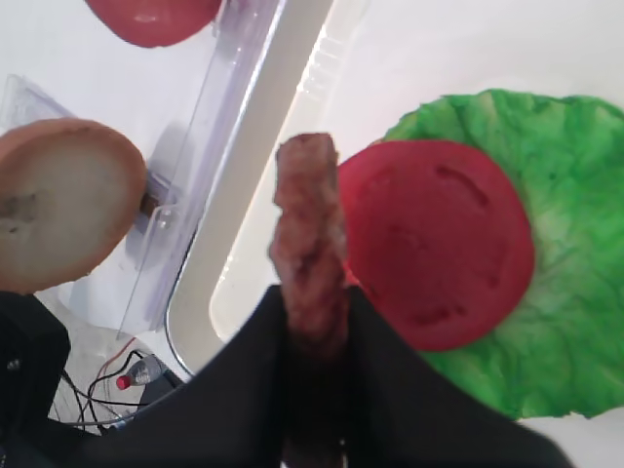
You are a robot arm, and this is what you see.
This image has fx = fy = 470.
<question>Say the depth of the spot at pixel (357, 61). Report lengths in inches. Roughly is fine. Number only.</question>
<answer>9</answer>
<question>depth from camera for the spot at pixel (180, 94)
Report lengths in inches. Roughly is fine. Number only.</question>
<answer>11</answer>
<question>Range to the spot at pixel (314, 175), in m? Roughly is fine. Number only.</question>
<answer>0.10</answer>
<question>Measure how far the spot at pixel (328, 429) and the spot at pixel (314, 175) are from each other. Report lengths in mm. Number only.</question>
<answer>53</answer>
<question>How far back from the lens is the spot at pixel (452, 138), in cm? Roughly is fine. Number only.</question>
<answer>18</answer>
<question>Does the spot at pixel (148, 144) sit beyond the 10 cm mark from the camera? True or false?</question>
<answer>True.</answer>
